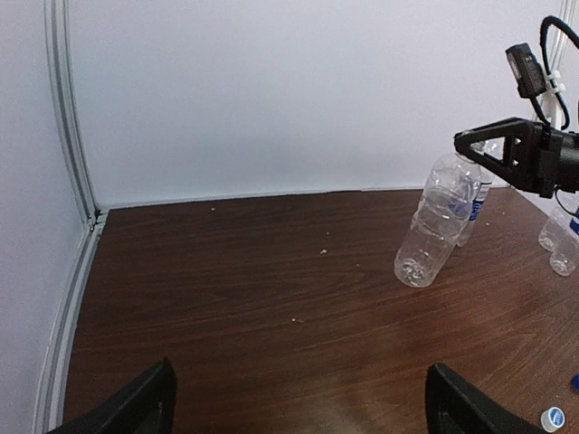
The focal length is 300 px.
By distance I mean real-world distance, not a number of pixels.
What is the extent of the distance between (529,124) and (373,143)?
0.421 m

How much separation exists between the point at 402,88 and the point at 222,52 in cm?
36.4

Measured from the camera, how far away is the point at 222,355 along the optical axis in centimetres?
30.5

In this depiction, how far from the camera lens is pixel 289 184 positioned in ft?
2.055

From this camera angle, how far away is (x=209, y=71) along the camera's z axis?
450 mm

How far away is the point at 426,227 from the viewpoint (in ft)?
1.069

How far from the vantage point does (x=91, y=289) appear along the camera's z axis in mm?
345

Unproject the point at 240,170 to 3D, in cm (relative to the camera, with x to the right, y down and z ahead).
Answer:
(-11.0, -10.8, 57.5)

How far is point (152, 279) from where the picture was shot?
1.243 feet

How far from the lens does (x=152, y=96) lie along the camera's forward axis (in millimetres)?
442

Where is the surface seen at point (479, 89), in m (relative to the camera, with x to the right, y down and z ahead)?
(0.453, -0.340, 0.609)

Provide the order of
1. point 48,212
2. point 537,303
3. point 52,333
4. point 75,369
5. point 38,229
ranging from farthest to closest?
point 537,303, point 48,212, point 38,229, point 52,333, point 75,369

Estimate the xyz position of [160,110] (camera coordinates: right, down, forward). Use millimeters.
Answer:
(-235, -199, 462)

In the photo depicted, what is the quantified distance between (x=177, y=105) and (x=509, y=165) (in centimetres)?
49.2

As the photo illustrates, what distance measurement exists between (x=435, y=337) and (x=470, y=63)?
610 mm

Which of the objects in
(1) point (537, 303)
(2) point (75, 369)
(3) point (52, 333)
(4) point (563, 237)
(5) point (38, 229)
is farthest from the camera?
(4) point (563, 237)

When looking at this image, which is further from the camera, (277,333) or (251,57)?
(251,57)

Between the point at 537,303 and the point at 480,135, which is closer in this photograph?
the point at 480,135

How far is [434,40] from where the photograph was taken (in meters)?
0.512

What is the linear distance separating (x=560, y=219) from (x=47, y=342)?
0.955 meters

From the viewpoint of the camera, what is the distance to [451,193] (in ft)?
0.965

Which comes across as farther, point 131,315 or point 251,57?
point 251,57

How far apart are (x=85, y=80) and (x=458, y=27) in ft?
2.426
